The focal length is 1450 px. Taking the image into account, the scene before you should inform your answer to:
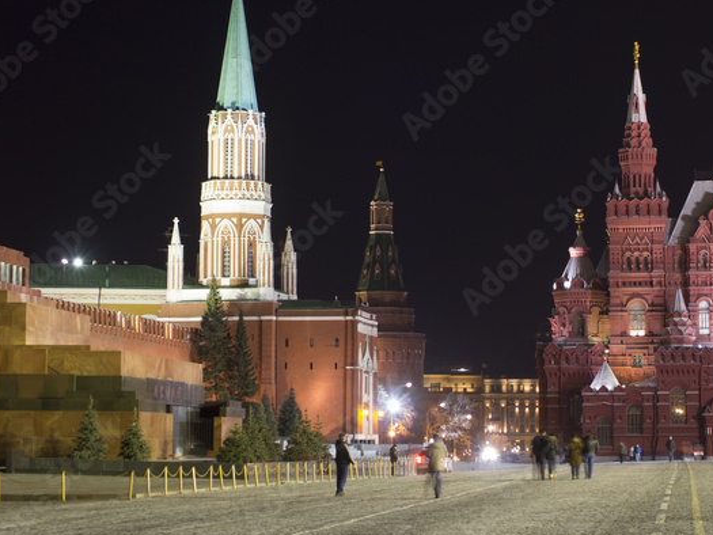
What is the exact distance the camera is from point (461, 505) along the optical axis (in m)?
26.4

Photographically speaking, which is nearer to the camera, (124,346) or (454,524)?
(454,524)

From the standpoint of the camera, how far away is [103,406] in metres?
40.7

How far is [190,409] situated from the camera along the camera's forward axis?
49170mm

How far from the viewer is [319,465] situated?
169 ft

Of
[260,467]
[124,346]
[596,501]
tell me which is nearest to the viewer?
[596,501]

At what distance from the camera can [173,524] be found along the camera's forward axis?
71.9 ft

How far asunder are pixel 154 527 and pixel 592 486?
17.6 metres

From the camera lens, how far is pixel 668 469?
5853 centimetres

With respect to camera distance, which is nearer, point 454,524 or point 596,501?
point 454,524

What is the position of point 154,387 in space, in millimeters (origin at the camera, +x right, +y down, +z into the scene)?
(-6361, 3783, 45598)

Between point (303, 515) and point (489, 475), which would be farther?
point (489, 475)

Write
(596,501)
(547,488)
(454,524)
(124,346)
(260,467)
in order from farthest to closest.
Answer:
(124,346)
(260,467)
(547,488)
(596,501)
(454,524)

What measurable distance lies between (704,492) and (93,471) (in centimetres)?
1583

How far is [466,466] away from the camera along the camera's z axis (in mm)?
76389

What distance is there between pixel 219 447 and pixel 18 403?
9.64 m

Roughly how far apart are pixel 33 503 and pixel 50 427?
39.9 ft

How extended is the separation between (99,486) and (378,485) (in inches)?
368

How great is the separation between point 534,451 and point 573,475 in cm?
193

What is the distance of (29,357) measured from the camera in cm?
4230

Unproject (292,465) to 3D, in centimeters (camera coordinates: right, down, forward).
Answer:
(-204, 634, 4636)

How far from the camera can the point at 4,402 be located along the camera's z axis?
134ft

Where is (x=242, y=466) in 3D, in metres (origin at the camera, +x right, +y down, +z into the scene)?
(-3.40, 5.93, 43.14)
